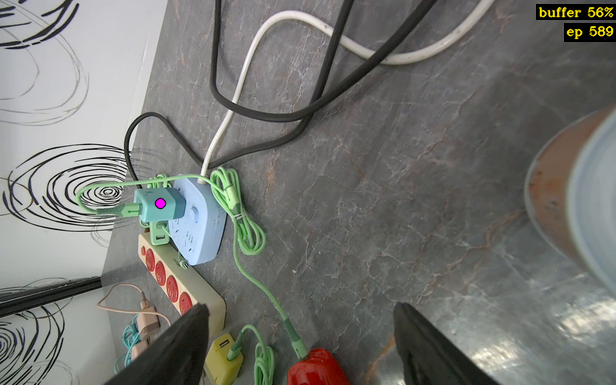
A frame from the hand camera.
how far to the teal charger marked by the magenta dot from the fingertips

around 9.3 inches

